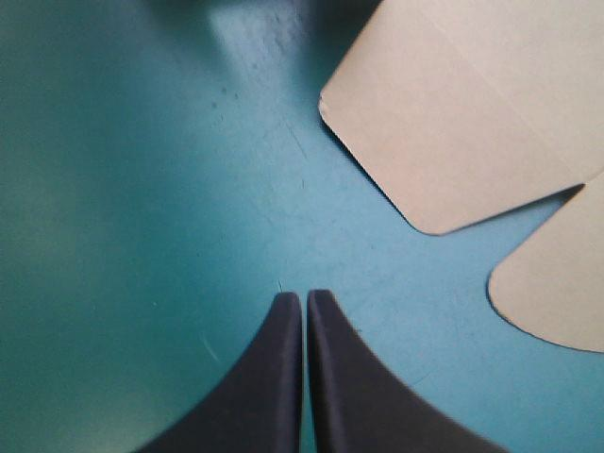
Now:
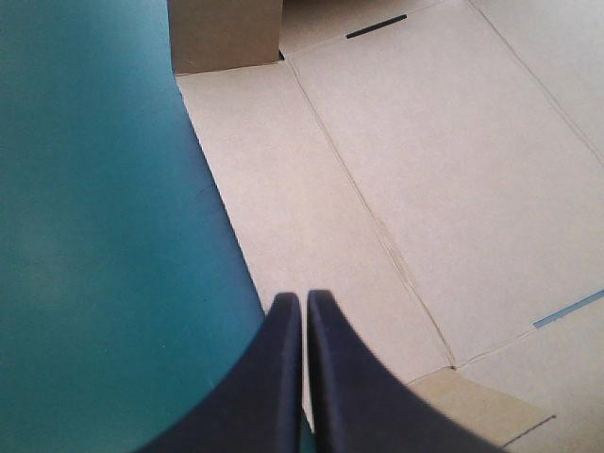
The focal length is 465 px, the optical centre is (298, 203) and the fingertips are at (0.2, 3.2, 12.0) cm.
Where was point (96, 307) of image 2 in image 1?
[93, 259]
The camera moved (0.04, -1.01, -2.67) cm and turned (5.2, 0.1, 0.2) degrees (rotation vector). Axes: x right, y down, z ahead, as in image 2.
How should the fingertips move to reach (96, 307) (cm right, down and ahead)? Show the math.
Match in image 1: (93, 259)
Lens distortion: small
Without the rotation = (93, 259) rotated by (-5.2, -0.1, -0.2) degrees = (89, 303)
Shift in x = 89 − 96 = -7 px, too small to triangulate
Depth ≈ 31.5 cm
Right of the camera ≈ -13.5 cm
Down from the camera ≈ 7.0 cm
From the fingertips = (right, down, depth) − fingertips = (-13.5, 7.0, 31.5) − (0.2, 3.2, 12.0) = (-13.7, 3.8, 19.5) cm
Is that point where the fingertips would close? no
